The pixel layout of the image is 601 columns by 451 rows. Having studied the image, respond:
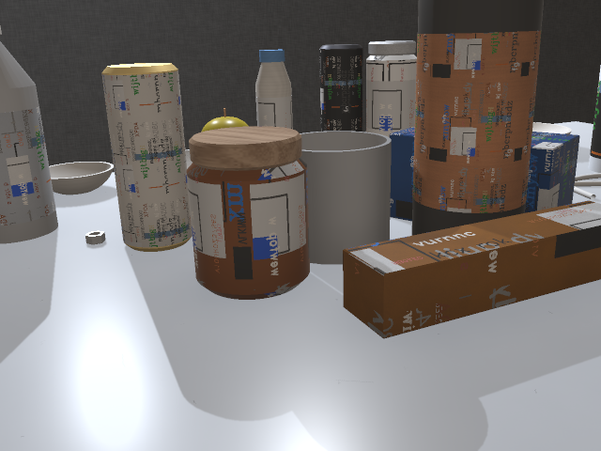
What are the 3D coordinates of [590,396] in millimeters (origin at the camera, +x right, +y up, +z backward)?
(126, -75, -264)

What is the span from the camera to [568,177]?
0.46 m

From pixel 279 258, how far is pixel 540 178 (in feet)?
0.66

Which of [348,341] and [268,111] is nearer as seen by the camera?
[348,341]

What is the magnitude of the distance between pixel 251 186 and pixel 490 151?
0.15 m

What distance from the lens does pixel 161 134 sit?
0.43 m

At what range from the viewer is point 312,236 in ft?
1.36

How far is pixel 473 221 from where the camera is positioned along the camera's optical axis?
39.0 cm

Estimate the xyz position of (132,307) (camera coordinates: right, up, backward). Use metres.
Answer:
(-0.100, -0.049, -0.363)

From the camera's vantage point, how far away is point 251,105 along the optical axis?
11.244 feet

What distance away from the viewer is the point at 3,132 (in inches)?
18.05

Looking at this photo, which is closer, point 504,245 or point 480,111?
point 504,245

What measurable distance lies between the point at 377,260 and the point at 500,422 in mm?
105

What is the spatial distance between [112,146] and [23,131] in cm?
8.6

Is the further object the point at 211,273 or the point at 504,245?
the point at 211,273

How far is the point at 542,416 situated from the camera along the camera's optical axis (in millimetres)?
252

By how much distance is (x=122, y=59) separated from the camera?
10.091ft
